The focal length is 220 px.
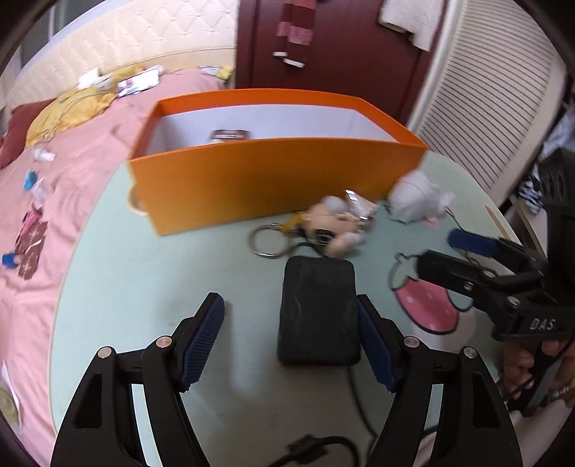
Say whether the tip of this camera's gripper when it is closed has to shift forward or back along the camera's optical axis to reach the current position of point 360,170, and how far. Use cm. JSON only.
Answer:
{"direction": "forward", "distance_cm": 2.9}

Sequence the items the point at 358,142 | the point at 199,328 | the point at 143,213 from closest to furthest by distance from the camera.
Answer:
the point at 199,328
the point at 358,142
the point at 143,213

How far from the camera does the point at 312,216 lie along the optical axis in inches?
5.52

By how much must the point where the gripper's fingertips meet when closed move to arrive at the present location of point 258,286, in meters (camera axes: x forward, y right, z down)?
(0.004, -0.016, -0.006)

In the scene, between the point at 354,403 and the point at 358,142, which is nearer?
the point at 354,403

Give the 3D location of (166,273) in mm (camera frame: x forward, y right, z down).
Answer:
(130, -79, 22)

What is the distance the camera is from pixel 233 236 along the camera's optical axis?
155mm

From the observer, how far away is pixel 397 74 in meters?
0.647

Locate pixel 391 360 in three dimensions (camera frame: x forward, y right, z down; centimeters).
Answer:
(6.4, 3.8, 4.3)

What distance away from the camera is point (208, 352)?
0.087m

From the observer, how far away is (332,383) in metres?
0.101

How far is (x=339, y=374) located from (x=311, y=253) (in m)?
0.083

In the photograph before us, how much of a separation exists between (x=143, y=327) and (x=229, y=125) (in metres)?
0.209

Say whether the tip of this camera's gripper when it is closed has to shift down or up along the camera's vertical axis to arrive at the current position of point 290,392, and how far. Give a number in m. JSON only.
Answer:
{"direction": "down", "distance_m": 0.045}

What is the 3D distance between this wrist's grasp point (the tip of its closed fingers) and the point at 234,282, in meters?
0.033

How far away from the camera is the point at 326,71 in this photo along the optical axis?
2.216ft

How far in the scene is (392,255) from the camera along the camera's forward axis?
0.161 m

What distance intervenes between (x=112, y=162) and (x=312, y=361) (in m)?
0.408

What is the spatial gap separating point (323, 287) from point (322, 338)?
1.03 inches

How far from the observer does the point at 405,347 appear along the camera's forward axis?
0.067 metres

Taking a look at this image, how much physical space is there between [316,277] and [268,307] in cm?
3.7

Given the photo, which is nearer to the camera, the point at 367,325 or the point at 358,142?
the point at 367,325

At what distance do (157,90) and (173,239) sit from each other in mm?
662

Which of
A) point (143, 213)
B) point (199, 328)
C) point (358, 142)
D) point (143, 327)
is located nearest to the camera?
point (199, 328)

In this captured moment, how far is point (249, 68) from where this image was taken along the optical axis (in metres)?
0.657

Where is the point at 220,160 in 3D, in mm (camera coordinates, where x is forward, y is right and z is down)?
(115, -37, -45)

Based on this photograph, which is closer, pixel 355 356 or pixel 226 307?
pixel 355 356
